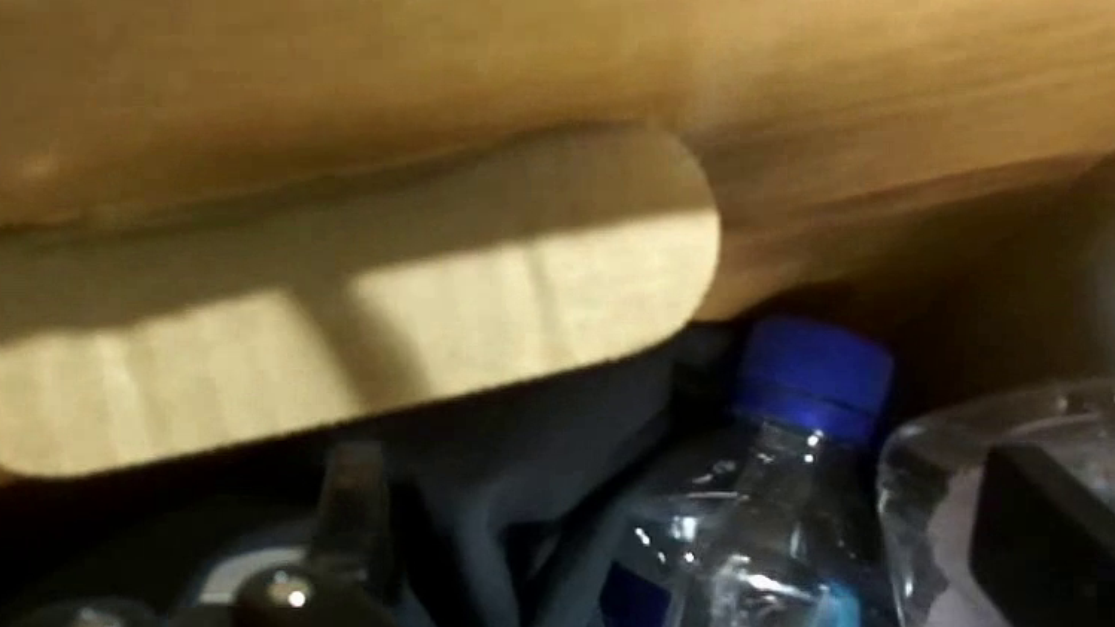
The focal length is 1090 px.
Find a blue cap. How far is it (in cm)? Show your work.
Pixel: (812, 379)
Endpoints: (743, 359), (884, 396)
Apparent size = √((884 - 743)² + (396 - 359)²) = 146 px
Actual size ≈ 2.8 cm
Depth = focal length × actual size / apparent size = 1090 × 2.8 / 146 = 20.9 cm
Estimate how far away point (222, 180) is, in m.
0.130
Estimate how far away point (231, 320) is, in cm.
13.5
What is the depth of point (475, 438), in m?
0.204
